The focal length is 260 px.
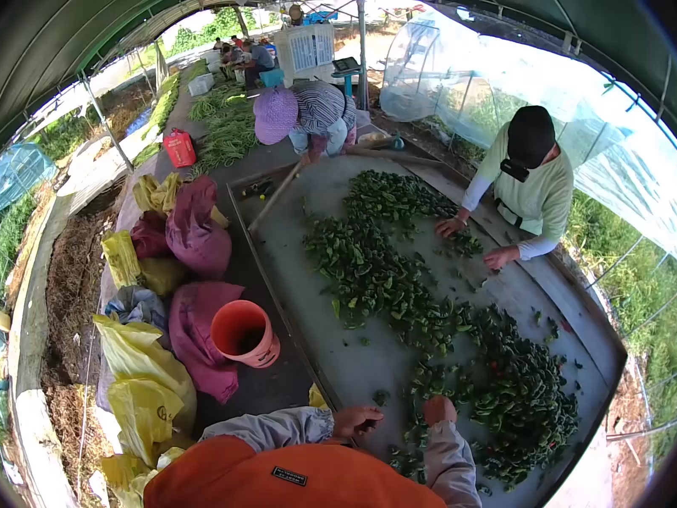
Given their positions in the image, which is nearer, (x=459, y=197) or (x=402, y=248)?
(x=402, y=248)

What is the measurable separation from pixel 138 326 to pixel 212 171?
204.7cm

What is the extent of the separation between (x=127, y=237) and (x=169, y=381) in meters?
1.047

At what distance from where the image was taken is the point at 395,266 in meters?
0.953

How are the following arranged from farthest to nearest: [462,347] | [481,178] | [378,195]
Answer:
[378,195] → [481,178] → [462,347]

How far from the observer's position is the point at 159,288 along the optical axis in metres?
1.402

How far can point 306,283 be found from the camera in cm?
89.6

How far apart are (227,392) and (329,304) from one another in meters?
0.940

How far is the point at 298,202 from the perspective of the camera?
1.206 meters

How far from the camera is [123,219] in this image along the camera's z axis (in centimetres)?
231.2

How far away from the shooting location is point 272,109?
45.34 inches

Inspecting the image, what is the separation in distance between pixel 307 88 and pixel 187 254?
1266 mm

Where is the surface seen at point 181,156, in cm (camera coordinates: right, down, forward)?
(-179.8, -112.2, 244.4)

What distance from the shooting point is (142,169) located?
2732mm

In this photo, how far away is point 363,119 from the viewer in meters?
3.079

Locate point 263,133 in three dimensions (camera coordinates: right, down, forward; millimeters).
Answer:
(-410, -669, 1283)

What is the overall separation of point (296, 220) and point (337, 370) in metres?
0.661

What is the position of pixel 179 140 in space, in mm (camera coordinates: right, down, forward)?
(-1765, -1279, 2312)

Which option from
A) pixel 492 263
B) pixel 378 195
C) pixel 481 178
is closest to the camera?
pixel 492 263

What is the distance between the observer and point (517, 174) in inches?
27.23

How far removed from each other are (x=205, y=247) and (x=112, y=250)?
0.777m

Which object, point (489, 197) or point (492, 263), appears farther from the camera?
point (489, 197)

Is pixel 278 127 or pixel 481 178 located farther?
pixel 278 127
